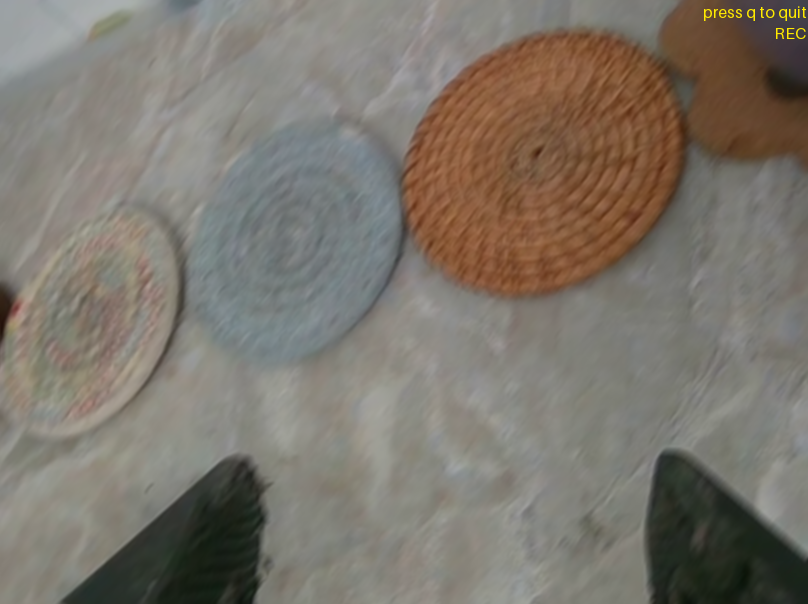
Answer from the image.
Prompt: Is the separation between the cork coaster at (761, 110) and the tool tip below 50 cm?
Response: Yes.

